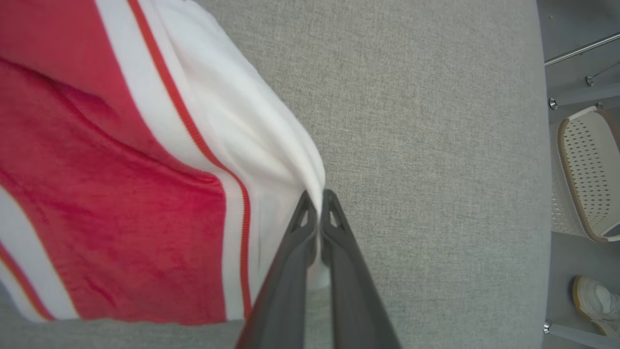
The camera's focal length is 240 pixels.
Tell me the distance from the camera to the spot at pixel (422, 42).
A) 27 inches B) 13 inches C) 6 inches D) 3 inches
C
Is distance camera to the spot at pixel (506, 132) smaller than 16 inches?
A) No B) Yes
B
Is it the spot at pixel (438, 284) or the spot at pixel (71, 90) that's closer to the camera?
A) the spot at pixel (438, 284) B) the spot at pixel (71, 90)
B
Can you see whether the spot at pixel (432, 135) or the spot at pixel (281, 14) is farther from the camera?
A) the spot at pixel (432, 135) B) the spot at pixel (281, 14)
A
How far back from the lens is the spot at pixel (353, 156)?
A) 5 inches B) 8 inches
A
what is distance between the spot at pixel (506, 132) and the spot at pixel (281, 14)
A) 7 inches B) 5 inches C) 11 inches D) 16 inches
A
